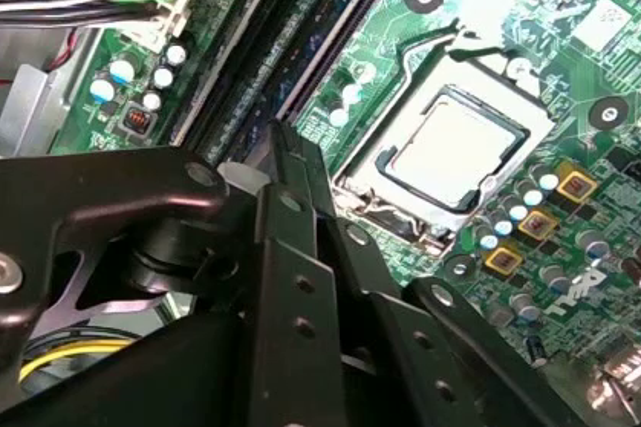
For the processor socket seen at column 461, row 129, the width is 6.5 centimetres.
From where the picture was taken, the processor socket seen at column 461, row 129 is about 19.7 centimetres away.
